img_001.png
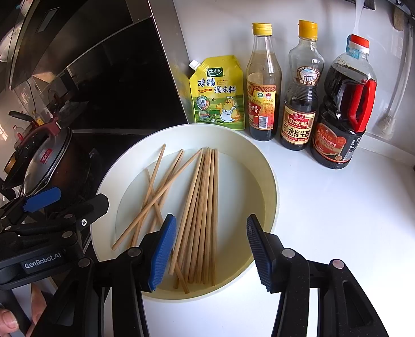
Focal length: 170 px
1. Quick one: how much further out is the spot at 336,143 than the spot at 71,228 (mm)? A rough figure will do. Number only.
165
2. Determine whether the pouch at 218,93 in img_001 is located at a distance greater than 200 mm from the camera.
yes
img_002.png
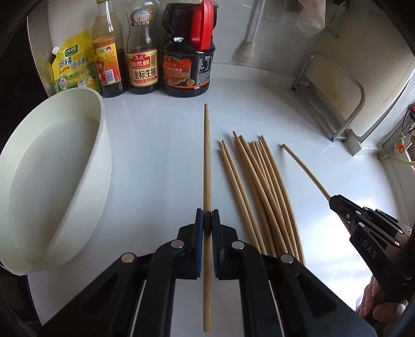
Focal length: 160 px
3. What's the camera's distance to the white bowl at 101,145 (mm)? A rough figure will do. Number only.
130
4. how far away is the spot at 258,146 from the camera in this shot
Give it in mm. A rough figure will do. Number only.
246
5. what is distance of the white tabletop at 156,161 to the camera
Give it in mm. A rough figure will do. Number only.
214
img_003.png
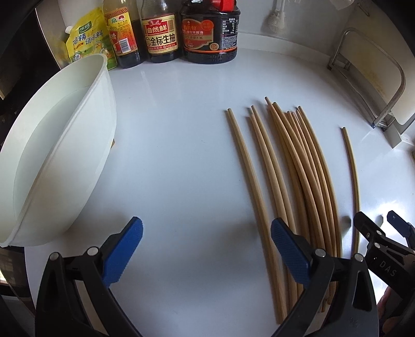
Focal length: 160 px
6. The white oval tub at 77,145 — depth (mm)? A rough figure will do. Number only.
88
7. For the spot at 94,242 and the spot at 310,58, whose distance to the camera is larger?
spot at 310,58
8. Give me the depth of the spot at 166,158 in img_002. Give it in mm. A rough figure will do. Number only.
218
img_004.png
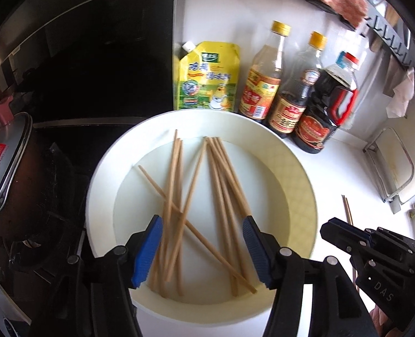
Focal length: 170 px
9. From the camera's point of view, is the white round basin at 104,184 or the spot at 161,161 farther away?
spot at 161,161
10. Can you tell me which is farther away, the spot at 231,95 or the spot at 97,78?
spot at 231,95
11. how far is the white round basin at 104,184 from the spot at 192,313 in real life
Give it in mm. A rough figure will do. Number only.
187
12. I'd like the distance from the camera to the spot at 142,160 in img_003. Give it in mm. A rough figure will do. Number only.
153
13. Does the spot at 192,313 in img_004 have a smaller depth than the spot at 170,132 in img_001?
yes
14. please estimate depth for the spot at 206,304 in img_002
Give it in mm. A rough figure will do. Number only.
96
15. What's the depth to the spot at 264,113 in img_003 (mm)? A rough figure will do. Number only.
179
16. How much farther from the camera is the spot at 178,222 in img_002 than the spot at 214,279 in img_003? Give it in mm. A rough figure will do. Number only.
69
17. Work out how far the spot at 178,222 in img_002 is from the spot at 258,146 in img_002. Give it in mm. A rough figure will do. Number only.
168
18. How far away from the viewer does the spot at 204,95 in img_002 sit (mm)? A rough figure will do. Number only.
305
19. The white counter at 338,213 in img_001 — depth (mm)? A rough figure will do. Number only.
236
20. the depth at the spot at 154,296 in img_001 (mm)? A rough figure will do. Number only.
152
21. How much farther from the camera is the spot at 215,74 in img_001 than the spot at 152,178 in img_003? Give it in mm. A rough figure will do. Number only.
202
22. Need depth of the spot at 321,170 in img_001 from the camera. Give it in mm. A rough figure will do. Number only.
297
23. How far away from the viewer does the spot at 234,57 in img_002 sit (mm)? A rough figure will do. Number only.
319
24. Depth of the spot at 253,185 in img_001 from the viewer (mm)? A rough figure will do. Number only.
279
